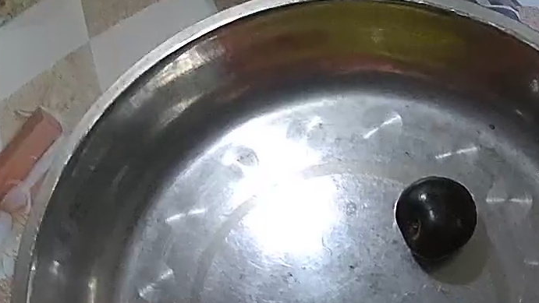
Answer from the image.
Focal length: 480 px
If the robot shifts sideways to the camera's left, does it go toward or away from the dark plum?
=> Away from.
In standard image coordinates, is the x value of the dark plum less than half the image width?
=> No.
